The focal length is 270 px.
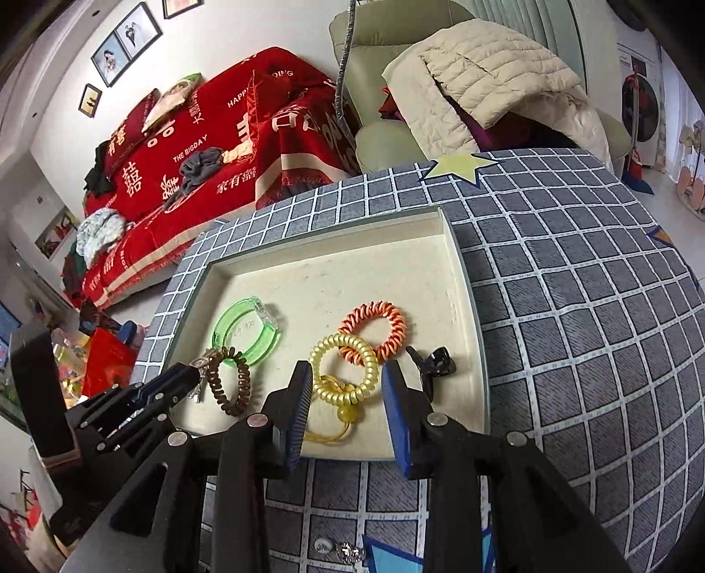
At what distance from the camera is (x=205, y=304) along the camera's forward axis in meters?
0.307

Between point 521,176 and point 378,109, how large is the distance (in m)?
0.772

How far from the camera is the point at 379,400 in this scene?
182 millimetres

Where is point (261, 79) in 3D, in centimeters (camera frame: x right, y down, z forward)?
(-32.1, -85.4, 74.5)

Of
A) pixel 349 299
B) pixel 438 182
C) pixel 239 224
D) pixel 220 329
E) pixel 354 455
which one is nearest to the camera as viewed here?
pixel 354 455

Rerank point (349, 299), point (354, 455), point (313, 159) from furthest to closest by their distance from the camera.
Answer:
point (313, 159) → point (349, 299) → point (354, 455)

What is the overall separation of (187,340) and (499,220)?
37.0 centimetres

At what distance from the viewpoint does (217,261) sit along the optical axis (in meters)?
0.323

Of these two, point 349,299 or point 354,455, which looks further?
point 349,299

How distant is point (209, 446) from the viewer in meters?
0.070

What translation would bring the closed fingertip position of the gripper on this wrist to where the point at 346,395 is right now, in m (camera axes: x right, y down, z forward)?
(0.000, 0.027, 0.047)

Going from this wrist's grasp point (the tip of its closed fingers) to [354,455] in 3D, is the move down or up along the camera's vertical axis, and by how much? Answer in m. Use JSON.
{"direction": "down", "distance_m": 0.068}

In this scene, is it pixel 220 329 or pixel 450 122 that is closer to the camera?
pixel 220 329

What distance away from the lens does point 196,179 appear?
1112 mm

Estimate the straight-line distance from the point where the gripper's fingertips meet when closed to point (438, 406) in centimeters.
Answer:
7.9

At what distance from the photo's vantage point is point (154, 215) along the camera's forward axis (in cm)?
128.3

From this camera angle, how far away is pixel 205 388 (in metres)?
0.242

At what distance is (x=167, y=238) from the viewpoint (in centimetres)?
111.5

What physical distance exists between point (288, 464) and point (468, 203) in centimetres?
30.6

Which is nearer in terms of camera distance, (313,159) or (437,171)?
(437,171)

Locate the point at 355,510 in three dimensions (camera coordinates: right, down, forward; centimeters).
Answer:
(0.7, 13.8, 14.0)

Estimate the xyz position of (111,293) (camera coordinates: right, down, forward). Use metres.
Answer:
(-1.710, -0.055, 1.435)

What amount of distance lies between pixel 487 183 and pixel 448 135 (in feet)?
0.924

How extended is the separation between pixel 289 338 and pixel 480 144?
1.761 feet

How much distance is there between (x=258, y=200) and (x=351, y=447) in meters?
0.898

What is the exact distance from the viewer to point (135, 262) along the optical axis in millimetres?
1219

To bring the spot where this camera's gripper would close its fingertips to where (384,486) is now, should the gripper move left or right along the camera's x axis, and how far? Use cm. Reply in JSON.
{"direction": "right", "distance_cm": 2.4}
